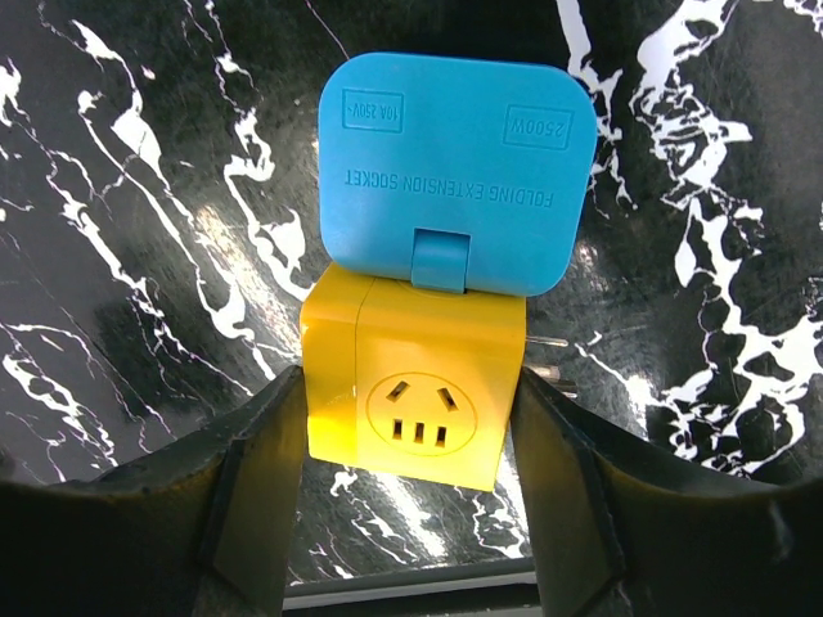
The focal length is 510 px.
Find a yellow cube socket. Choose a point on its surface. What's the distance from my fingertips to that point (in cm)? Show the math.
Where the fingertips would meet: at (410, 379), depth ≈ 14.9 cm
Yellow cube socket: at (413, 369), depth ≈ 13.0 cm
Ahead = object depth − fingertip depth = 13.0 − 14.9 = -1.9 cm
Right of the fingertips ≈ 0.1 cm
Down from the fingertips ≈ -0.5 cm
Distance = √(ahead² + right² + down²) = √((-1.9)² + 0.1² + (-0.5)²) = 2.0 cm
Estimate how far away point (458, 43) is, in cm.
14.3
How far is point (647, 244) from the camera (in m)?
0.165
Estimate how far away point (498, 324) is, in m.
0.125
